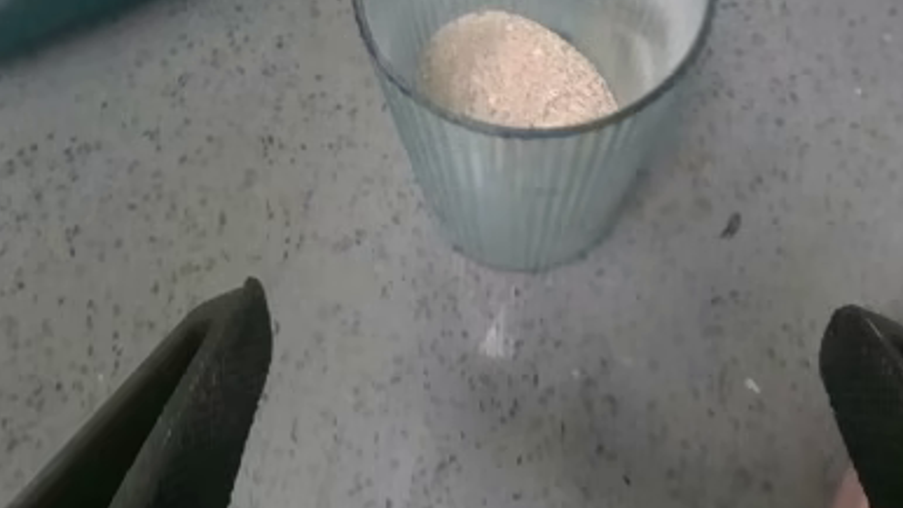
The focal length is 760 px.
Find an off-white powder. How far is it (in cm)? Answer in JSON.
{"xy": [504, 73], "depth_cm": 24.4}
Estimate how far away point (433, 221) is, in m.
0.276
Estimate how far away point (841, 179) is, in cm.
27.7
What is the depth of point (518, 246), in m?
0.241
